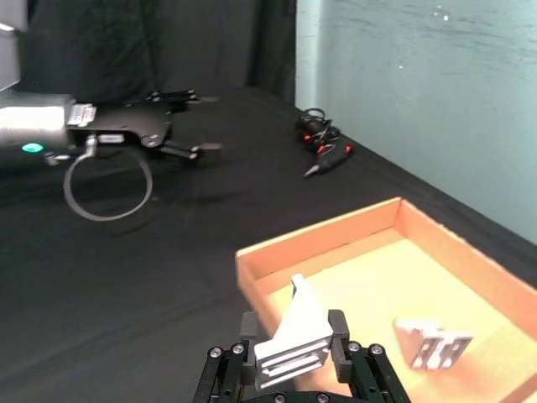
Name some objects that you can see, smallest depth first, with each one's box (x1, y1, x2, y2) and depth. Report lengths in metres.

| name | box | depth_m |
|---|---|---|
| silver metal bracket | [254, 274, 333, 390] | 0.123 |
| silver metal bracket | [394, 318, 473, 370] | 0.234 |
| orange cardboard box | [237, 198, 537, 403] | 0.340 |

